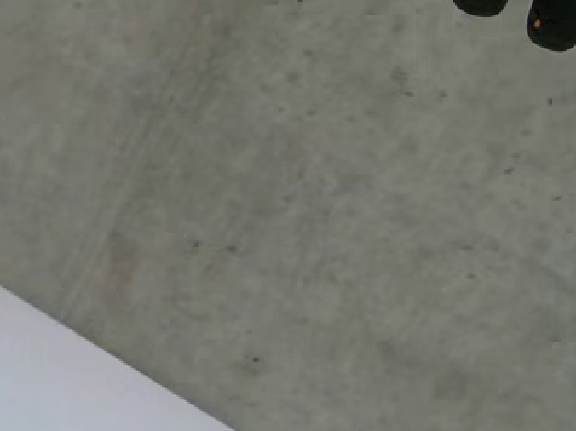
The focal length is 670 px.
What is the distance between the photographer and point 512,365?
25.72 inches

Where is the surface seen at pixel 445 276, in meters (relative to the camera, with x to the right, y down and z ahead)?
(0.153, 0.059, 0.658)

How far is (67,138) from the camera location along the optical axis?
0.717 m

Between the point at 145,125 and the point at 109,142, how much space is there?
0.044m

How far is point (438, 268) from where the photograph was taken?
0.658m

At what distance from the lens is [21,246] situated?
73.5 cm

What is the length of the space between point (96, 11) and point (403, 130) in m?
0.345

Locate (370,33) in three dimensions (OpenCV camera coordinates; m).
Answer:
(0.080, -0.178, 0.652)

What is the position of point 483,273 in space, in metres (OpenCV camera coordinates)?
(0.187, 0.055, 0.651)

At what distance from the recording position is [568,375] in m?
0.644

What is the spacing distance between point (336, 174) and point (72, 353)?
0.324 metres

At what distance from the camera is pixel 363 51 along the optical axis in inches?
25.78

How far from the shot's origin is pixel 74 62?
0.710 metres

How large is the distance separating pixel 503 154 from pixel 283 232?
0.226 m

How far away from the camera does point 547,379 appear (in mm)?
648

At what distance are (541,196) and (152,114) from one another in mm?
394

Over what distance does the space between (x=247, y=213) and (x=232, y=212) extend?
0.053ft

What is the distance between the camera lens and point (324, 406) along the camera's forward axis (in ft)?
2.262
